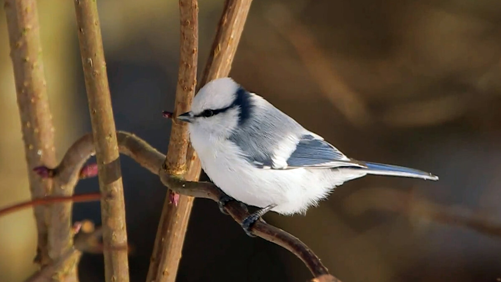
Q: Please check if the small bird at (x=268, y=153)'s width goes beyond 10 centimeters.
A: nope
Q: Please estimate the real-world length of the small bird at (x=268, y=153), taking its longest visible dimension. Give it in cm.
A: 12.8
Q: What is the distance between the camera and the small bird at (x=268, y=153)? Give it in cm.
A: 32.0
